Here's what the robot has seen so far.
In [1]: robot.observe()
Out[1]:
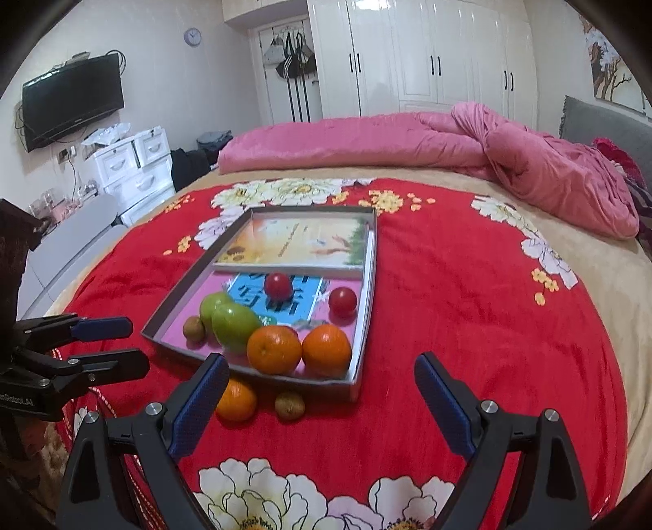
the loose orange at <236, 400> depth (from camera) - 16.9 centimeters
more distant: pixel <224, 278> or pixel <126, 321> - Pixel <224, 278>
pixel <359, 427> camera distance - 16.3 centimeters
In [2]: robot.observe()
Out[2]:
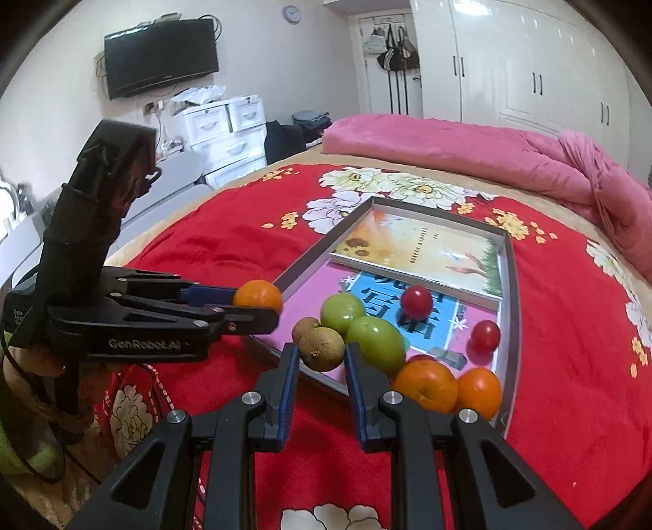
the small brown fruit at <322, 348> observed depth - 11.4 centimeters
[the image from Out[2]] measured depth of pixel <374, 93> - 253.0 centimeters
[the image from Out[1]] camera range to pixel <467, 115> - 62.5 centimeters
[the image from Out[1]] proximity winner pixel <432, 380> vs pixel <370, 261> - Pixel <432, 380>
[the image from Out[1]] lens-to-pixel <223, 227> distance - 42.5 centimeters
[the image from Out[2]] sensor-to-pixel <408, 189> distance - 45.2 centimeters
